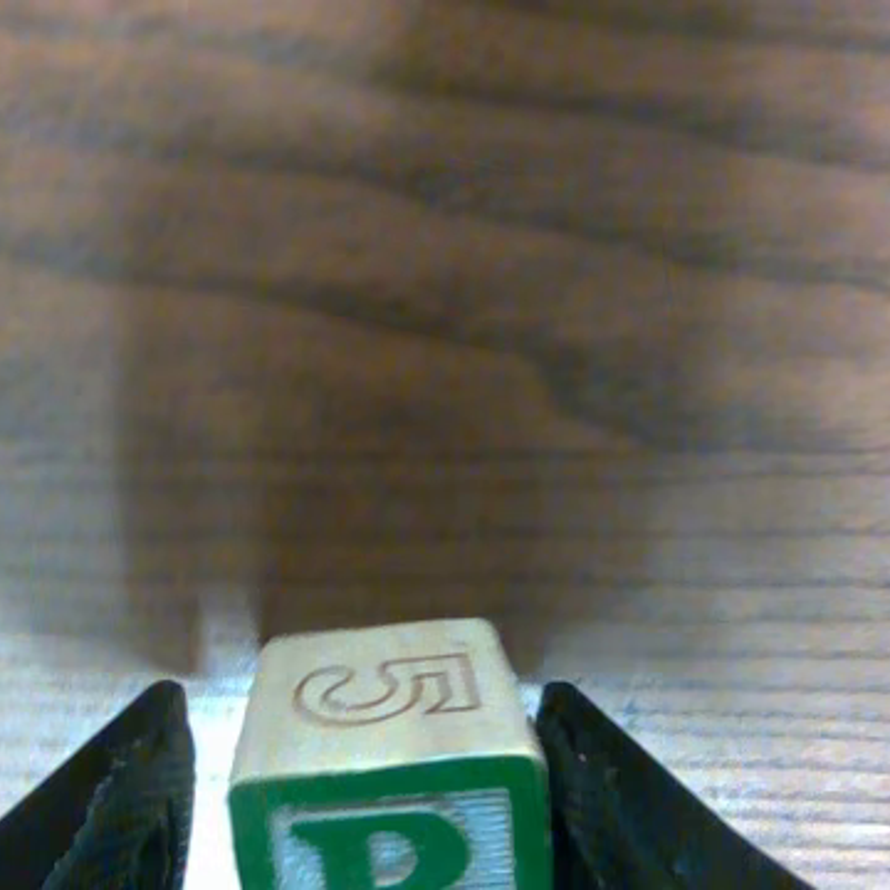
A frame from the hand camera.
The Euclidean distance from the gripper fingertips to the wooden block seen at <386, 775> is 2.5 cm.
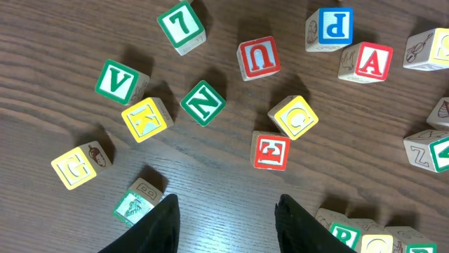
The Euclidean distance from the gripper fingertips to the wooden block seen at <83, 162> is 16.0 cm.
